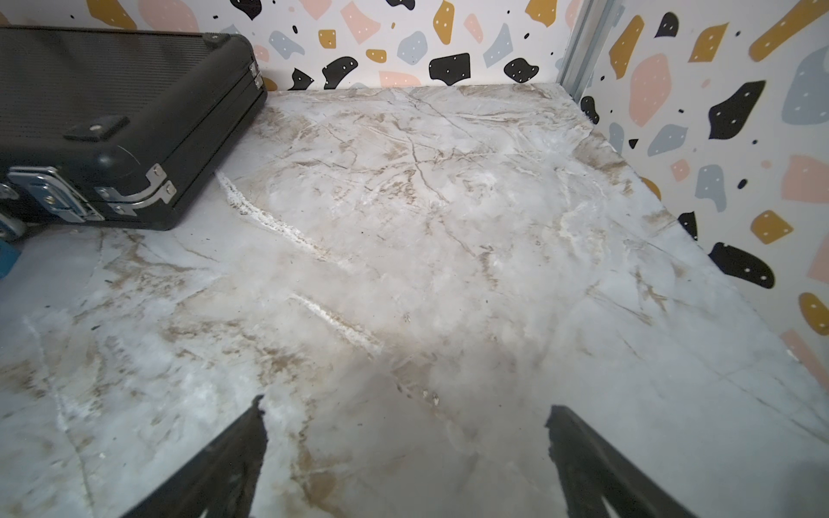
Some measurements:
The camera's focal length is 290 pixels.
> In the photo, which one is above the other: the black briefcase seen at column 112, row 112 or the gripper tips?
The black briefcase seen at column 112, row 112.
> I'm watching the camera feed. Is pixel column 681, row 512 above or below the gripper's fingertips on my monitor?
Below.
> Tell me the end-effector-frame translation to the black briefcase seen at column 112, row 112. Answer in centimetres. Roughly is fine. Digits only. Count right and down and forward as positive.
[-21, -8, 16]
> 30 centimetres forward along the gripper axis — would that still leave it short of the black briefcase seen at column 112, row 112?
No.
